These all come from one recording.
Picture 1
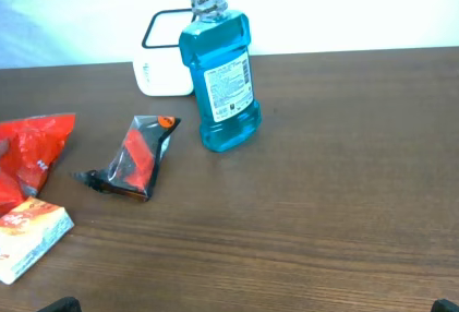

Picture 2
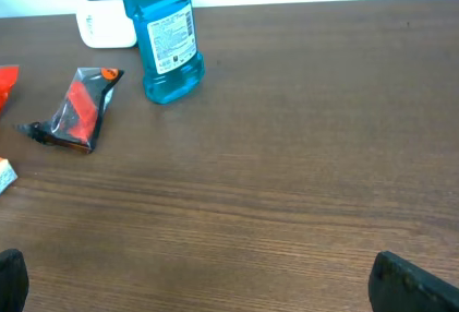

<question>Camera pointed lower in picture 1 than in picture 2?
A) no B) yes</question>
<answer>A</answer>
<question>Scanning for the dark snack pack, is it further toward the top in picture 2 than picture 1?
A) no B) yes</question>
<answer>B</answer>
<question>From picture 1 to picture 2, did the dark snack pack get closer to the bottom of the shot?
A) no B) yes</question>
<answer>A</answer>
